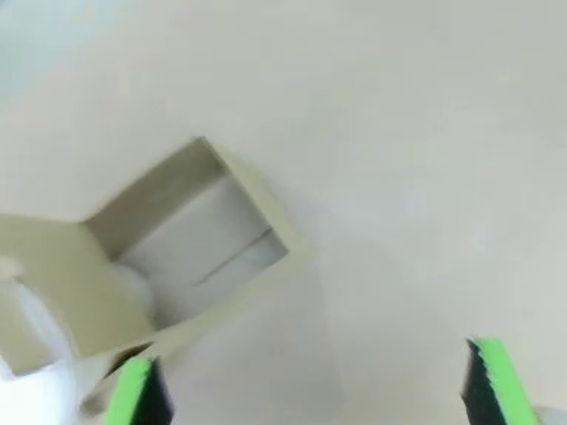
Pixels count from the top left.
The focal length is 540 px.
distance from camera to the spot at pixel (x=176, y=320), in mm? Answer in JSON. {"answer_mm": 381}
how far is the spot at pixel (x=511, y=216) from the spot at pixel (x=450, y=199) in real life
Use mm. Answer in JSON. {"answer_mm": 44}
How far away does the spot at pixel (x=280, y=356) sit from the point where this was shot, in mm? Answer in JSON. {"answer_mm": 367}
the spot at pixel (x=45, y=258) vs the spot at pixel (x=450, y=199), which is further away
Answer in JSON. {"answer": "spot at pixel (x=450, y=199)"}
